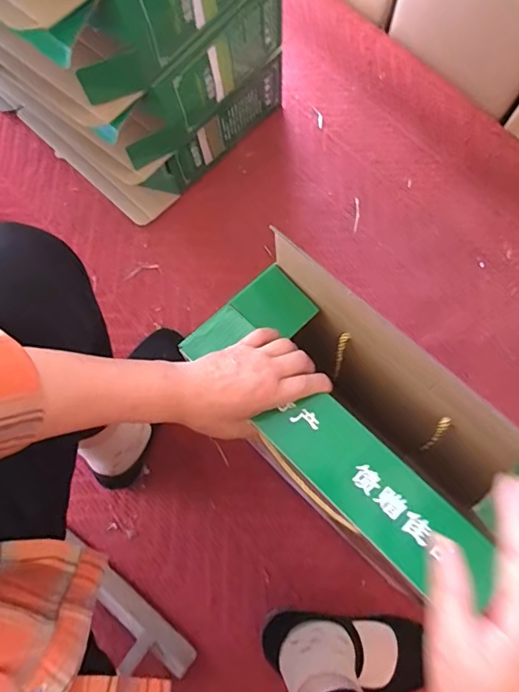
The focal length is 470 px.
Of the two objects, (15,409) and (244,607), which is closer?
(15,409)

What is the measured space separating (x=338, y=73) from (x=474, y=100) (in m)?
0.26

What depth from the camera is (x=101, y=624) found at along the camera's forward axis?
0.69 meters

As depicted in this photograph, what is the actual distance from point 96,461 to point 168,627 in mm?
252

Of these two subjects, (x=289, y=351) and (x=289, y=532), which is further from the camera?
(x=289, y=532)

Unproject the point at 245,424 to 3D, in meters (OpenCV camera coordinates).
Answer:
(-0.012, 0.073, 0.464)

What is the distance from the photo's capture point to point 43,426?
357mm

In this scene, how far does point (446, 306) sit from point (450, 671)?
0.62m

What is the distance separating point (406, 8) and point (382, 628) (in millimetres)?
974

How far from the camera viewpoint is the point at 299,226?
0.82 metres

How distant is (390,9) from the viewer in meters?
0.80

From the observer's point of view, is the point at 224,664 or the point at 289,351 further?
the point at 224,664

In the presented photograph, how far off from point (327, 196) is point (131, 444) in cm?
52.9

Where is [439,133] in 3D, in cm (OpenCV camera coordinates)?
(33.0, -39.0, 81.3)

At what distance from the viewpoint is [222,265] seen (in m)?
0.82

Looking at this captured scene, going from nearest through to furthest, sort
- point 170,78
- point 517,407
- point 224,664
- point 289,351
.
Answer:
point 289,351
point 170,78
point 224,664
point 517,407

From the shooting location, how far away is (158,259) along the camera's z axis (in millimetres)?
820

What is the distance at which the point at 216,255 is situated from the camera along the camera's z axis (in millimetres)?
817

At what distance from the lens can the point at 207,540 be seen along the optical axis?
0.73m

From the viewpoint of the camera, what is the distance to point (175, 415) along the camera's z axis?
41.6cm

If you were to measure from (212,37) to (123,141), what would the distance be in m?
0.18

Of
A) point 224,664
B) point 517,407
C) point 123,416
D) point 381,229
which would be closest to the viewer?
point 123,416

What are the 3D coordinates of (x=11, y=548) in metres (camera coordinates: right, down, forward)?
(-0.200, 0.162, 0.417)
